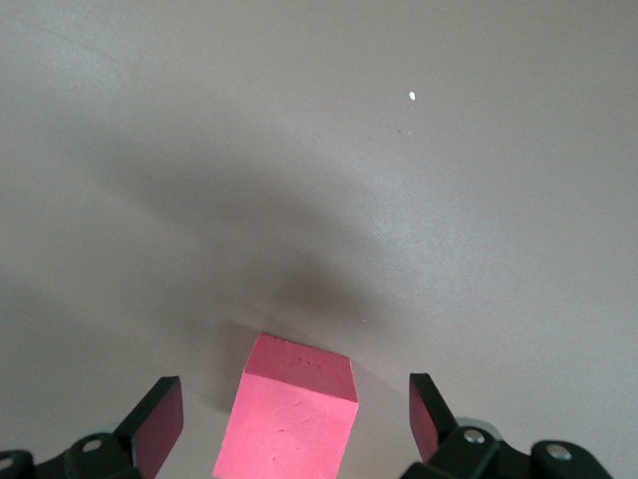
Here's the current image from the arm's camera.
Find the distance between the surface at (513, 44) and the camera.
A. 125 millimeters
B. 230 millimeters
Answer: B
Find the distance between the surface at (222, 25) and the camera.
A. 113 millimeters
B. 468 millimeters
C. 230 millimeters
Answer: C
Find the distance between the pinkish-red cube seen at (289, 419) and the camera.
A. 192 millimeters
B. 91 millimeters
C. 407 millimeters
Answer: A
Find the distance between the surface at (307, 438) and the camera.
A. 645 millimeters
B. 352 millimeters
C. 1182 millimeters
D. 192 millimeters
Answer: D
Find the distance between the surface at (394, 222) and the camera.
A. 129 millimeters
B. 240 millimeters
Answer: B
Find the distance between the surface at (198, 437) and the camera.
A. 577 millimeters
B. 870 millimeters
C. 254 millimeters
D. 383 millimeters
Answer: C
